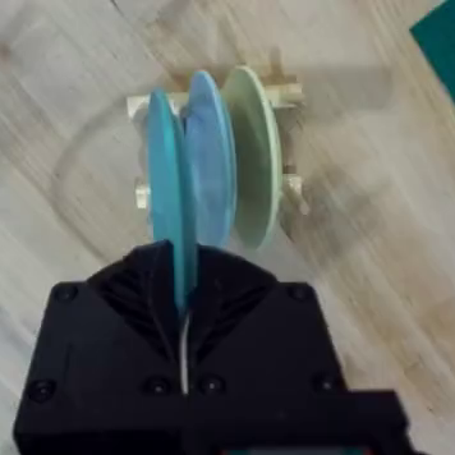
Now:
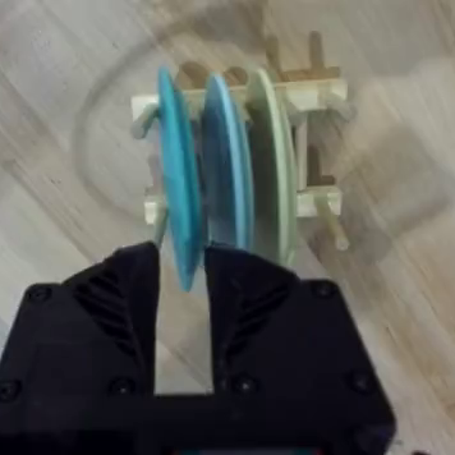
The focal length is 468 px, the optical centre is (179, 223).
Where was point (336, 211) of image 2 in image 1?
[298, 190]
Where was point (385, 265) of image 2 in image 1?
[344, 240]
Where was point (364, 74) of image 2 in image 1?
[317, 78]
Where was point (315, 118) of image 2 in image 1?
[280, 114]
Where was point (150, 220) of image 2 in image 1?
[140, 205]
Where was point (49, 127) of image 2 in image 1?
[56, 127]
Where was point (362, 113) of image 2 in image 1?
[318, 110]
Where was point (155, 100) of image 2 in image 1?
[147, 102]
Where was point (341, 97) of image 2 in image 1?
[300, 97]
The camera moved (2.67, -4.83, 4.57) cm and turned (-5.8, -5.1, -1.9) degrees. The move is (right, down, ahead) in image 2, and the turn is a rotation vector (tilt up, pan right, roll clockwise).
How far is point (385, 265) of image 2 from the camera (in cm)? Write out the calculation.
Match in image 1: (344, 240)
Lens distortion: small
With the camera's turn undone = (344, 240) rotated by (5.8, 5.1, 1.9) degrees = (393, 199)
Parallax in y = 199 − 265 = -66 px
Pixels from centre = 199 − 223 = -24 px
Depth = (focal length × move down − pixels from centre × move ahead) ÷ parallax = (468 × (-4.83) − (-24) × 4.57) ÷ (-66) = (-2260.44 − (-109.68)) ÷ (-66) = -2150.76 ÷ (-66) = 32.6 cm
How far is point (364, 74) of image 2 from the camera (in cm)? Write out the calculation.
Match in image 1: (317, 78)
Lens distortion: small
With the camera's turn undone = (317, 78) rotated by (5.8, 5.1, 1.9) degrees = (376, 24)
Parallax in y = 24 − 74 = -50 px
Pixels from centre = 24 − 223 = -199 px
Depth = (focal length × move down − pixels from centre × move ahead) ÷ parallax = (468 × (-4.83) − (-199) × 4.57) ÷ (-50) = (-2260.44 − (-909.43)) ÷ (-50) = -1351.01 ÷ (-50) = 27.0 cm
